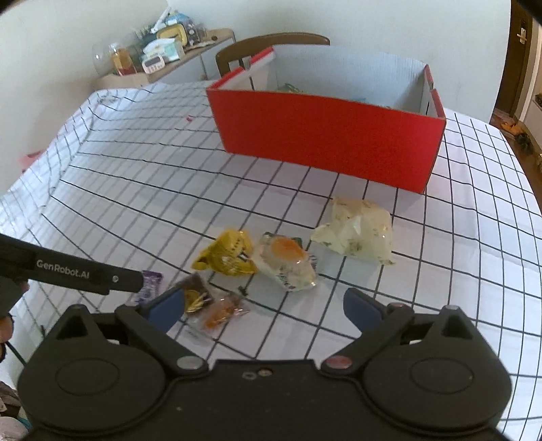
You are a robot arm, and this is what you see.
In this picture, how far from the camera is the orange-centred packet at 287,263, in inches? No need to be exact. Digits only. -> 8
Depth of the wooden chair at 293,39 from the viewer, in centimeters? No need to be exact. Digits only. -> 76
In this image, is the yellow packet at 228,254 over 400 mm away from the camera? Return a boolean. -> False
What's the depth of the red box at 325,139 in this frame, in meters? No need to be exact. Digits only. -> 0.26
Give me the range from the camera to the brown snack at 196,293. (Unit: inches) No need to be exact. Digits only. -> 8
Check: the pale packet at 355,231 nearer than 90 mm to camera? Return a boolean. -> False
